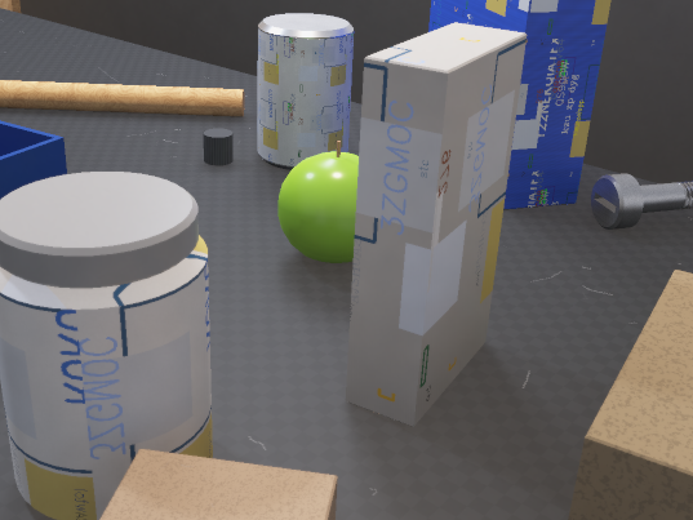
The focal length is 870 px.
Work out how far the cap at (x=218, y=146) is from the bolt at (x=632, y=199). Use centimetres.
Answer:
31.1
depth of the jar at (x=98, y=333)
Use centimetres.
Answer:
29.2
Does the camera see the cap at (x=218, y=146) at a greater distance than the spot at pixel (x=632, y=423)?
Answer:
yes
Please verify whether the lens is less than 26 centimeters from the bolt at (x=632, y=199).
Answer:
no
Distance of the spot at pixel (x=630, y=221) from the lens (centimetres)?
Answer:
59.8
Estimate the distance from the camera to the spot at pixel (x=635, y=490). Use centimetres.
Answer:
29.3
